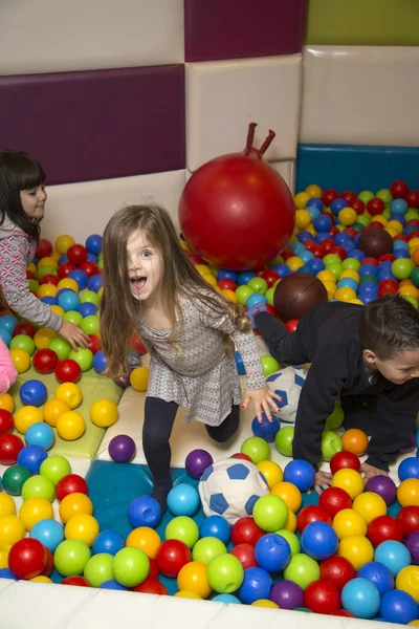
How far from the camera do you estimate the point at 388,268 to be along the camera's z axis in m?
2.79

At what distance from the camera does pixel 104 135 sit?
275cm

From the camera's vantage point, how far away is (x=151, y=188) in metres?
2.93

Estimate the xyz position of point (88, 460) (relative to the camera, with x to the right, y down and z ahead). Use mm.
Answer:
(-332, 401, 1980)

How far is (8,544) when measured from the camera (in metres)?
1.67

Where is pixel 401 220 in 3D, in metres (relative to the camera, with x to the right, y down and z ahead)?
(0.85, -0.41, 3.19)

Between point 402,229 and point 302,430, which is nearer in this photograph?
point 302,430

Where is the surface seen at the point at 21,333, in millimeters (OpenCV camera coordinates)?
(-634, 65, 2438)

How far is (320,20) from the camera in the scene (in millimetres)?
3023

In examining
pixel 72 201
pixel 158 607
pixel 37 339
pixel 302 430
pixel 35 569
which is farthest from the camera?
pixel 72 201

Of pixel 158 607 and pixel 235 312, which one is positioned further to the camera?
pixel 235 312

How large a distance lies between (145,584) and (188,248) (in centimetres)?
158

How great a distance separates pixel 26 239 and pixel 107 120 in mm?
713

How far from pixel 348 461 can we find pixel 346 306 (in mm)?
420

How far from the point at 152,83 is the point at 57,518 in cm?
168

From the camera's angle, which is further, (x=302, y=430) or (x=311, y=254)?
(x=311, y=254)

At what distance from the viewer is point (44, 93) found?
260 cm

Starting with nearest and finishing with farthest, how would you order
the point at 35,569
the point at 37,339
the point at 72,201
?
1. the point at 35,569
2. the point at 37,339
3. the point at 72,201

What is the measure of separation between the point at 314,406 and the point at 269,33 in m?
1.64

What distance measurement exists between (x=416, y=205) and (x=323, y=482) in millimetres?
1791

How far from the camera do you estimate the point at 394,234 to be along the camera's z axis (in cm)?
308

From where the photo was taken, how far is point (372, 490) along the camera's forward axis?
1.81m

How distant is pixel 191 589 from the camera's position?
1.55 metres
